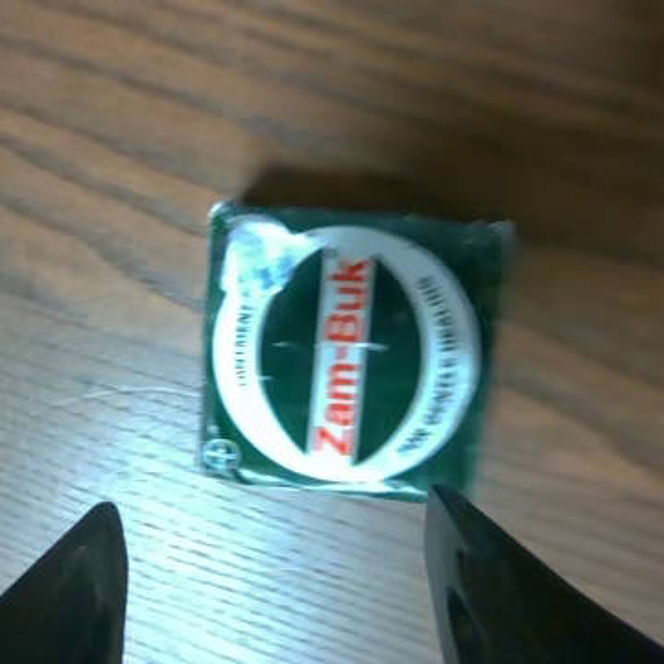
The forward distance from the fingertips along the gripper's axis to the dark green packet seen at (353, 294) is 0.041 metres.
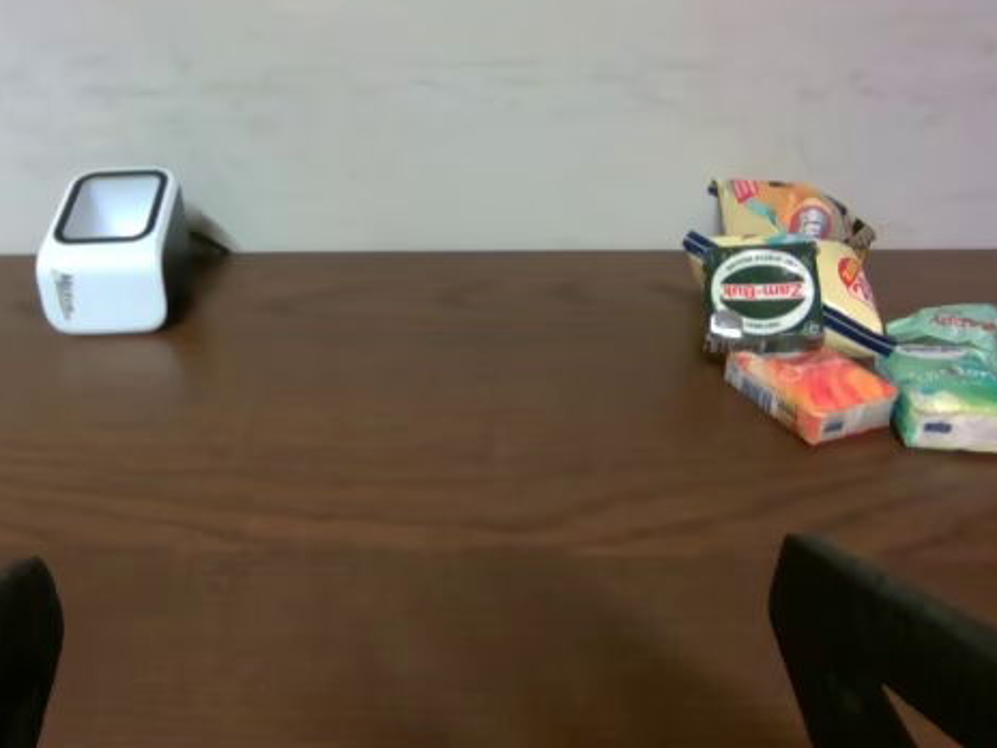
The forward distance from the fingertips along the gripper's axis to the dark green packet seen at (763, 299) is 0.320 metres.
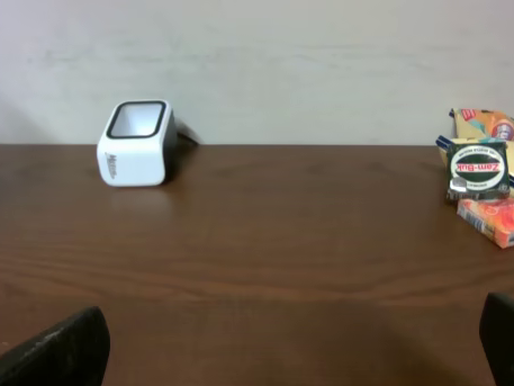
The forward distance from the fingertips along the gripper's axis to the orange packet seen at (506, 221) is 0.262 metres.
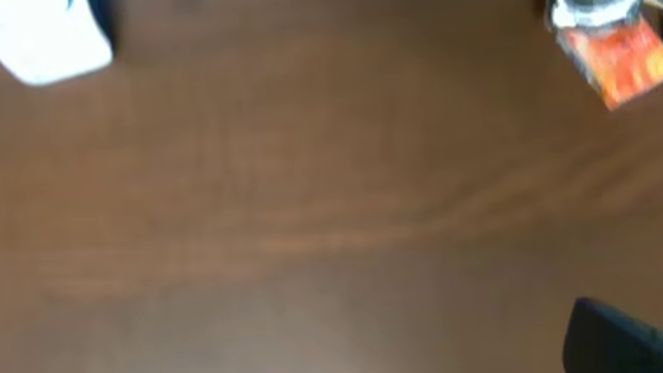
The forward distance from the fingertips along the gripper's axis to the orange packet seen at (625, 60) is 0.349 metres.
